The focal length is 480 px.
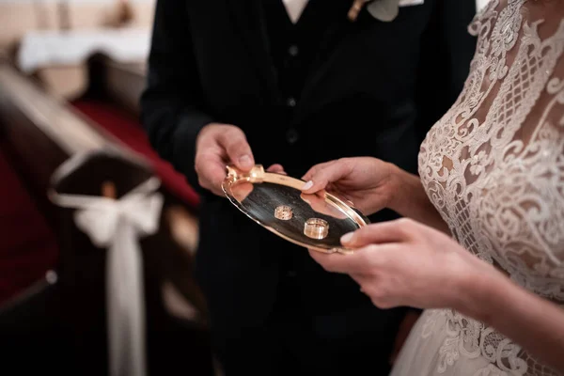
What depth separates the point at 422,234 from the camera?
0.49 m

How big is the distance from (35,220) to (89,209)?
0.60 m

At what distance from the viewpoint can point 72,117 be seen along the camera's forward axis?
222cm

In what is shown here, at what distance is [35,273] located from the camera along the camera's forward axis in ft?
5.57

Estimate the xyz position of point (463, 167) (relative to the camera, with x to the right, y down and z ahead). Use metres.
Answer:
(0.23, -0.03, 0.61)

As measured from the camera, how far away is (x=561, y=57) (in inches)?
21.0

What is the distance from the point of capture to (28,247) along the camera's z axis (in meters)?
1.81

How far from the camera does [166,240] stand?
2.11 meters

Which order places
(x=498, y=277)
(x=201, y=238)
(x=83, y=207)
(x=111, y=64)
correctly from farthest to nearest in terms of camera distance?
(x=111, y=64), (x=83, y=207), (x=201, y=238), (x=498, y=277)

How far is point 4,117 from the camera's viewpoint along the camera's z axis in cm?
289

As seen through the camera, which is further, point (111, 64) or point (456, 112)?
point (111, 64)

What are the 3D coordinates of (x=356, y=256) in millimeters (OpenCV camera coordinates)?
(77, 70, 491)

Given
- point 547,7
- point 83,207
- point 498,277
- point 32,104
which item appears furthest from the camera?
point 32,104

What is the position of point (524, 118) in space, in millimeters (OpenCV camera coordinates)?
(279, -80, 550)

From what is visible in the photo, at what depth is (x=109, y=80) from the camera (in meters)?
3.71

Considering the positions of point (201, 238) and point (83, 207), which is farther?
point (83, 207)

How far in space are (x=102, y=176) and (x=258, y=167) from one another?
104cm

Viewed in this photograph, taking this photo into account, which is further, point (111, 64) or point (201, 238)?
point (111, 64)

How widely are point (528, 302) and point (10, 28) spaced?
4611mm

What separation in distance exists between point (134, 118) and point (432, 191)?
2.98m

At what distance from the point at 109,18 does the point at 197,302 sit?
3.63 metres

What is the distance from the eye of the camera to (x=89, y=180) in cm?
159

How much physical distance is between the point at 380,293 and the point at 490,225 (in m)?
0.16
